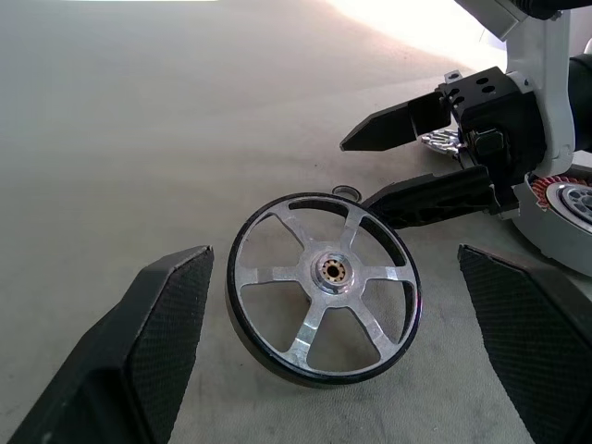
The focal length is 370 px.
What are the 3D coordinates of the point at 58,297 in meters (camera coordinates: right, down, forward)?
(-0.094, 0.030, 0.143)

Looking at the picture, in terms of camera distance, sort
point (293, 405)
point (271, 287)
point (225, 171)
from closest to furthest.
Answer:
point (293, 405) → point (271, 287) → point (225, 171)

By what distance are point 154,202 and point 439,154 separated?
0.197 metres

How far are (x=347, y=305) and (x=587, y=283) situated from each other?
14.9 centimetres

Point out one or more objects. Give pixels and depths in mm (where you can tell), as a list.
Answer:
- housing (565, 214): 178 mm
- washer (346, 192)

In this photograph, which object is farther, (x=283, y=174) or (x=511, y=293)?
(x=283, y=174)

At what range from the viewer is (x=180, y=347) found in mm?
77

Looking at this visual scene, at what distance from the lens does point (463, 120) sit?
18.2cm

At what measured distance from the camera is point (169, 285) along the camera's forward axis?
73 mm

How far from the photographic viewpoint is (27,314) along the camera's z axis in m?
0.136

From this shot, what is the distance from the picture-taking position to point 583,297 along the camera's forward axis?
0.067 metres

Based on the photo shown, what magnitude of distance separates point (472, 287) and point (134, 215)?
6.10 inches

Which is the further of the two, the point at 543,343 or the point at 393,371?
the point at 393,371

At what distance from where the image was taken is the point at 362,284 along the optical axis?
13.4 cm

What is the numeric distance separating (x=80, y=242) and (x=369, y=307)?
133 millimetres

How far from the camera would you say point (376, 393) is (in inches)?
5.15

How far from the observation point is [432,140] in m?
0.250

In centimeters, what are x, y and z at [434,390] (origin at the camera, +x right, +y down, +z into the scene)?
(5.2, 6.3, 13.4)
